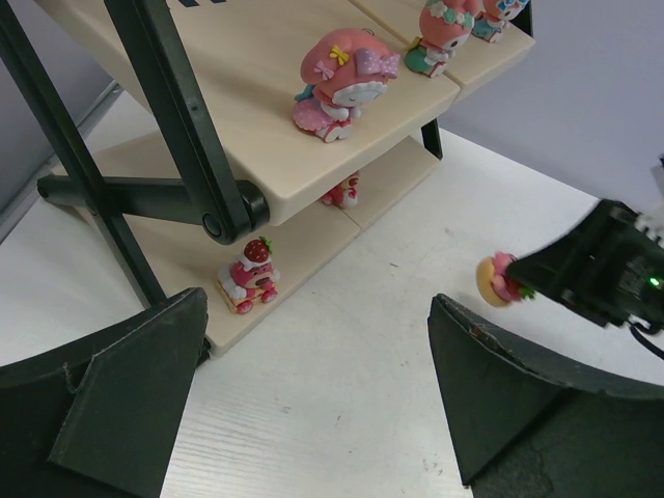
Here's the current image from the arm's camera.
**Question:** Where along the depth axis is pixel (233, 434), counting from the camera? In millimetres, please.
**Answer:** 344mm

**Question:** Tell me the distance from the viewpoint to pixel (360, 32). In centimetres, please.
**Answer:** 18.2cm

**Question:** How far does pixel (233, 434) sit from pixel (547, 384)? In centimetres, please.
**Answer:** 32.6cm

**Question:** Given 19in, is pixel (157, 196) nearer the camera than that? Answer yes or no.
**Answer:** Yes

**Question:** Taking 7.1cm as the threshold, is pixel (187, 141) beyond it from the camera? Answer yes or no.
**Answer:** Yes

